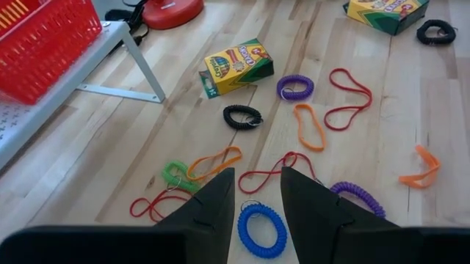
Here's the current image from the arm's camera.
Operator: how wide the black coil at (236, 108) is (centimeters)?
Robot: 5.3
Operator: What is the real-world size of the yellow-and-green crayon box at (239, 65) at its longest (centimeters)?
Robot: 12.1
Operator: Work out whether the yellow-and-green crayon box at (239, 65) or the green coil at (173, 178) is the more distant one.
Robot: yellow-and-green crayon box
